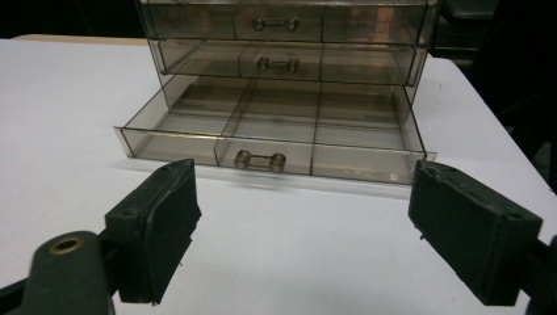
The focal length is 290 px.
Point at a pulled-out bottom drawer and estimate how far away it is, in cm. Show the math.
Pixel: (279, 126)
Edge pixels: (140, 112), (420, 136)
Size in pixels = √((420 − 140)² + (136 − 112)²) = 281 px
True size ≈ 23.0 cm
Distance from the camera = focal length × true size / size in pixels = 290 × 23.0 / 281 = 23.7 cm
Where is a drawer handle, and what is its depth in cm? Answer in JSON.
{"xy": [246, 160], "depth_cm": 19.8}
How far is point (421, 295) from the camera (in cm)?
14.1
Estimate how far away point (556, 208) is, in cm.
18.1
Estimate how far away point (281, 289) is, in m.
0.146
